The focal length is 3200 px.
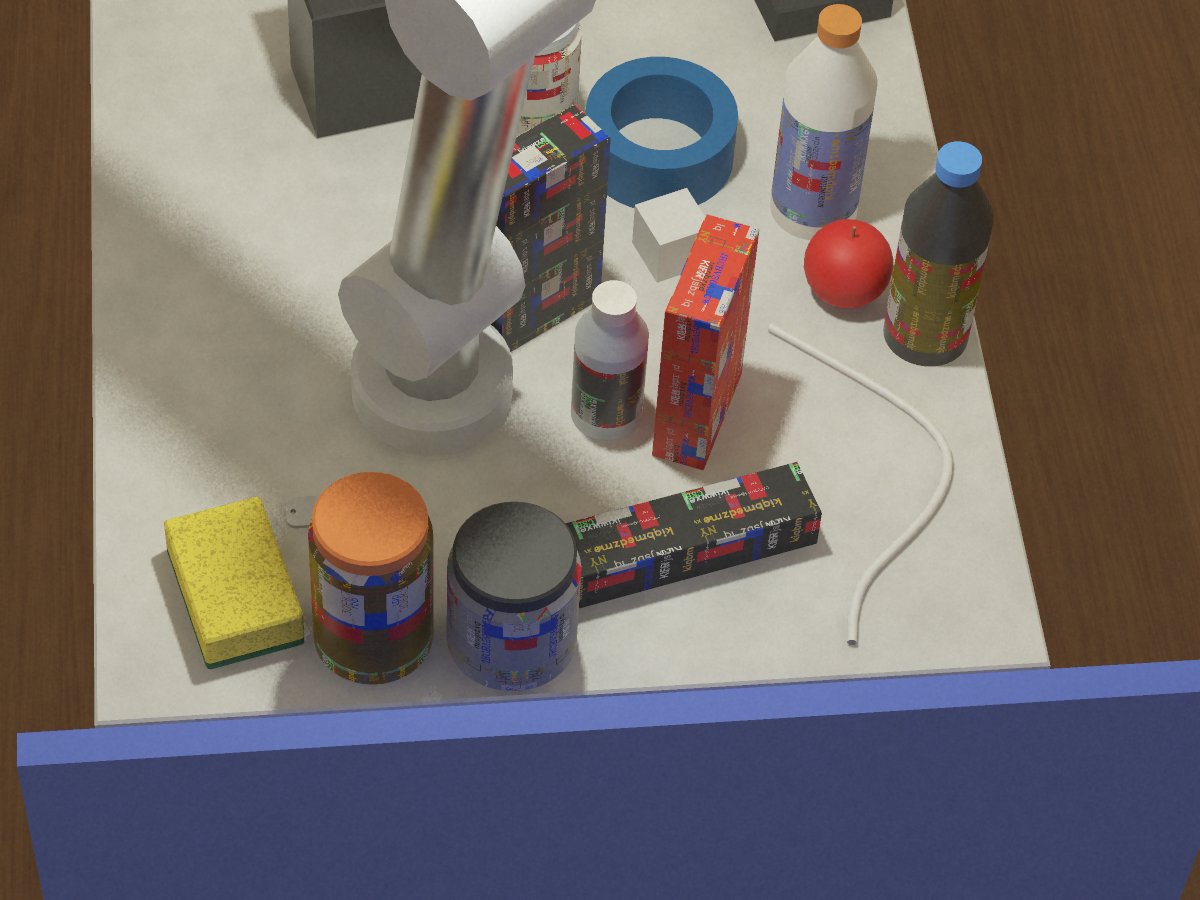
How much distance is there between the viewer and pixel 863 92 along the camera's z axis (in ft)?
7.375

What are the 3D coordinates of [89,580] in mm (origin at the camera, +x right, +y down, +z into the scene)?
(-523, 134, 3279)

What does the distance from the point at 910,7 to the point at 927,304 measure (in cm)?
164.9

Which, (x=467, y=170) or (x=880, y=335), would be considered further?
(x=880, y=335)

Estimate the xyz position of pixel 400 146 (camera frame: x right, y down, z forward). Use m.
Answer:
(-0.149, -0.227, 2.395)

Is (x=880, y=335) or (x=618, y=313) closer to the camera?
(x=618, y=313)

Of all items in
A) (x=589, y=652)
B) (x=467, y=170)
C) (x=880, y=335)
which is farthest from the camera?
(x=880, y=335)

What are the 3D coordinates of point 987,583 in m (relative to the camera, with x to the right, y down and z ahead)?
(0.264, 0.091, 2.177)

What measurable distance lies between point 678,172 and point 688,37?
0.184 metres

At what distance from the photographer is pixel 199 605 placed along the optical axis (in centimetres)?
209.9

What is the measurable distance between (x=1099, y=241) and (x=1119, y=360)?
171 millimetres

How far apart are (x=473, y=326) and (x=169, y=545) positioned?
25.1 centimetres

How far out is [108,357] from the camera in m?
2.263

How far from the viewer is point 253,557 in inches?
83.61

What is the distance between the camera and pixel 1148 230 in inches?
142.69

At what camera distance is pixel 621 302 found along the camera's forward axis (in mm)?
2148

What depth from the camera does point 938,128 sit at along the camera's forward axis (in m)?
3.705

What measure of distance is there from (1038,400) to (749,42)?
1.091 metres

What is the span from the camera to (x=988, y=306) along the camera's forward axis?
3.547 meters

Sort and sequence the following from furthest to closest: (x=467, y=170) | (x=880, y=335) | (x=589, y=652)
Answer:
(x=880, y=335) > (x=589, y=652) > (x=467, y=170)

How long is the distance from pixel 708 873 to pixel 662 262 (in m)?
0.628

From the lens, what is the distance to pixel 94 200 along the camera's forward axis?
2.351 meters
